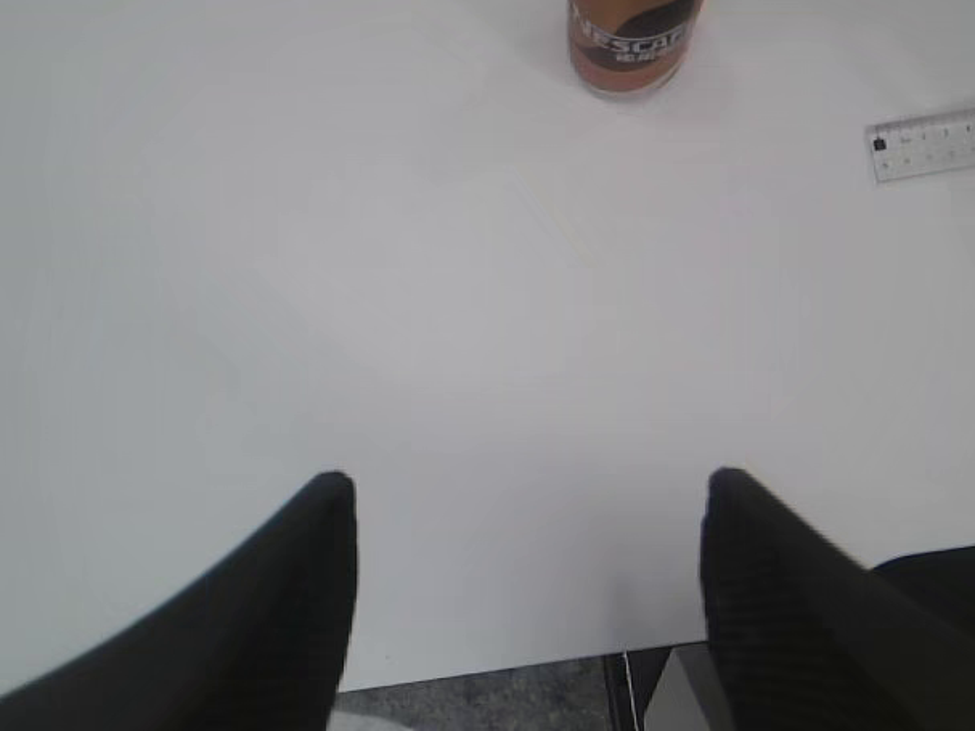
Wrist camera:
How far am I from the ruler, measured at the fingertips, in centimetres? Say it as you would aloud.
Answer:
thirty-four centimetres
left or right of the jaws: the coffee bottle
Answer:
right
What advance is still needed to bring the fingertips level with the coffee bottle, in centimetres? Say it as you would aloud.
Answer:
twenty-three centimetres
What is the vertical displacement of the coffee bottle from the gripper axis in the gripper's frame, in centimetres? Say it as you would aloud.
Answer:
up: seven centimetres
